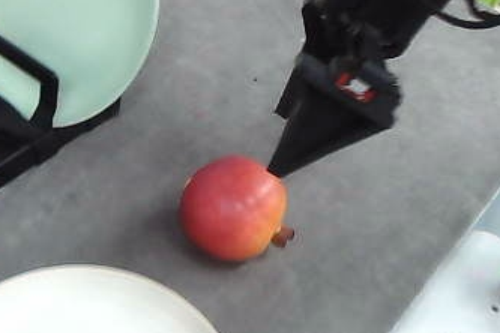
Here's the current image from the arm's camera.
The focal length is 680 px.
Operator: I need the width of the pomegranate.
Robot: 82 mm
